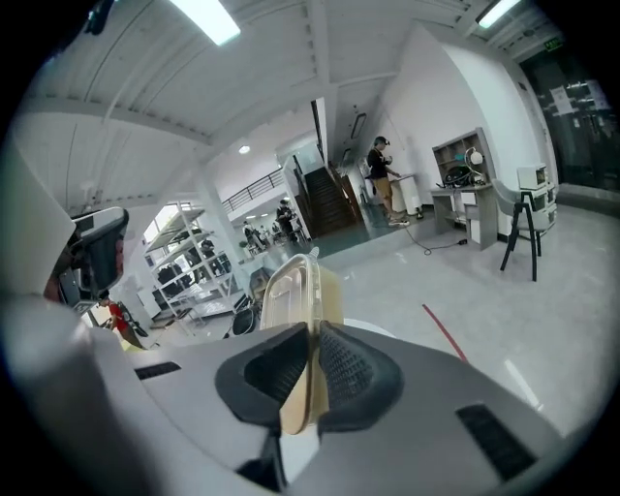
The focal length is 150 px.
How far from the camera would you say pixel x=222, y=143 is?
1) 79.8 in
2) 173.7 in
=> 1
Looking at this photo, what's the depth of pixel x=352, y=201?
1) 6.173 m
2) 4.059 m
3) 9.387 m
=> 2
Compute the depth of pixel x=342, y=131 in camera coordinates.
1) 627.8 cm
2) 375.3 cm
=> 2
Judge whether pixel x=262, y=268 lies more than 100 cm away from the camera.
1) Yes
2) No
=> 1
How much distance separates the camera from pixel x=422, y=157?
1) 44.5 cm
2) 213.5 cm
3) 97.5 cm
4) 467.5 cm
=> 2
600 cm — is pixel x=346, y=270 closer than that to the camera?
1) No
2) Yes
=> 2
